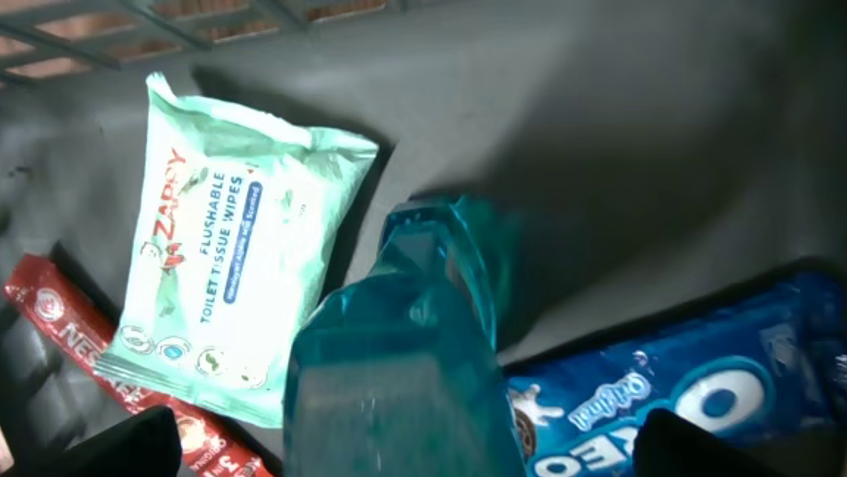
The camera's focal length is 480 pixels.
**Listing the pale green-and-white packet at [255, 177] and the red sachet at [41, 293] by position from left to right, someone accidentally reversed the order. Which ended up first, the red sachet at [41, 293] or the pale green-and-white packet at [255, 177]?**
The pale green-and-white packet.

**A tool is carried from the pale green-and-white packet at [255, 177] straight over to the red sachet at [41, 293]. Does it head right or left in the picture?**
Left.

**Suppose the photo is turned upside down. Does the red sachet at [41, 293] end up nearer the top than the blue packet at [747, 367]?**
No.

